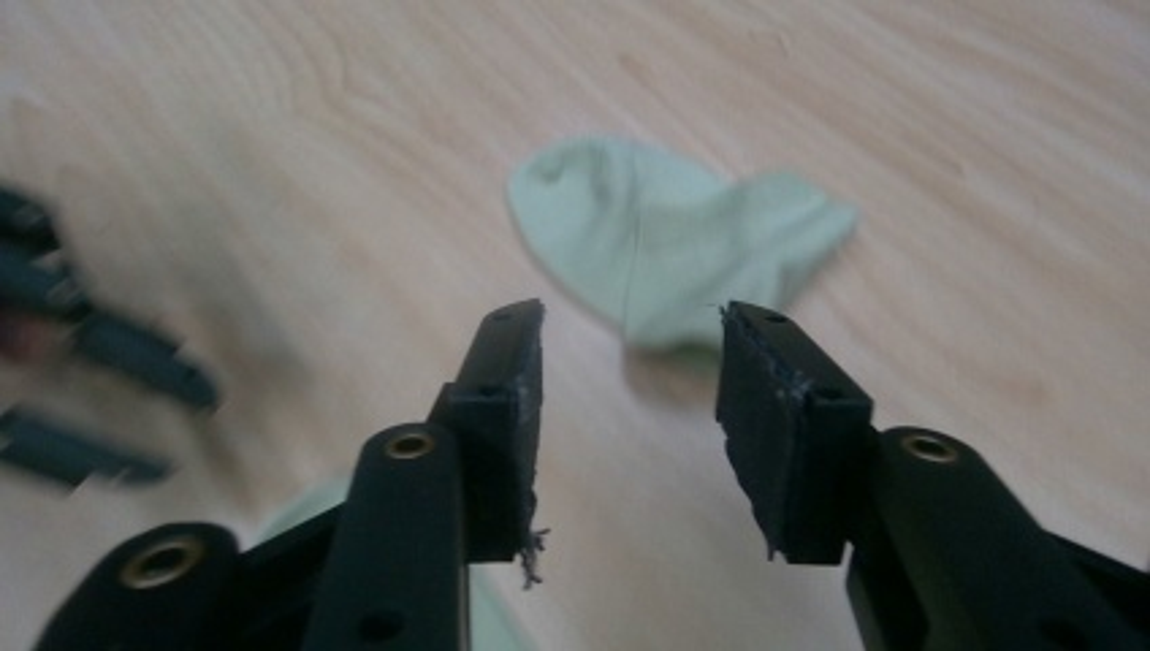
The width of the pale green sock at <660, 240> is eleven centimetres.
The camera depth at the pale green sock at <660, 240> is twenty-three centimetres.
